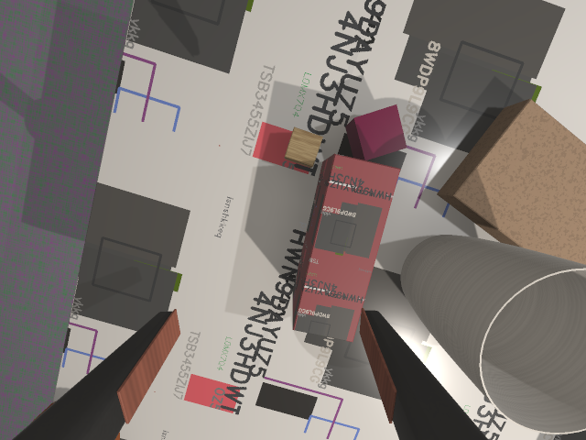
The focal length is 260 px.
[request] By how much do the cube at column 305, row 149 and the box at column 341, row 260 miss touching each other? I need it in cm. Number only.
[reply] 0.8
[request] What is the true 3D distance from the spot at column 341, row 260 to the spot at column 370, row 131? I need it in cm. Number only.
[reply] 10.8
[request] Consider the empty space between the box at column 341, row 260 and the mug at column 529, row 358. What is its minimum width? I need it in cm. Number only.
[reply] 5.0
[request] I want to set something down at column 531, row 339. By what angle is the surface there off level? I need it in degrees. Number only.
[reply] 88
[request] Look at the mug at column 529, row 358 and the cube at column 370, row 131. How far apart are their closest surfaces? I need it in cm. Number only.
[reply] 8.9
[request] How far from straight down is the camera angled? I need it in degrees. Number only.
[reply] 8
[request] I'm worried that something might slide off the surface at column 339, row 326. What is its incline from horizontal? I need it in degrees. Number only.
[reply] 0
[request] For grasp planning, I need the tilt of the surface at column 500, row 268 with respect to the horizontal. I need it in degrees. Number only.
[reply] 90
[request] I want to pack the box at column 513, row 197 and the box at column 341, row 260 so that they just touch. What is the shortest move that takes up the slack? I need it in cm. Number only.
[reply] 6.8
